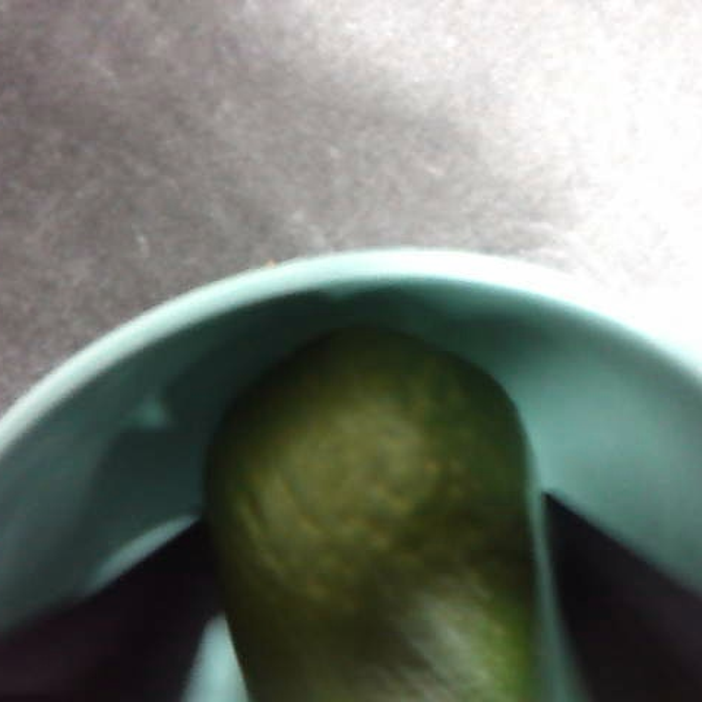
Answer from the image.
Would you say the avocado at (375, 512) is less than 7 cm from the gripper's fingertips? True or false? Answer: true
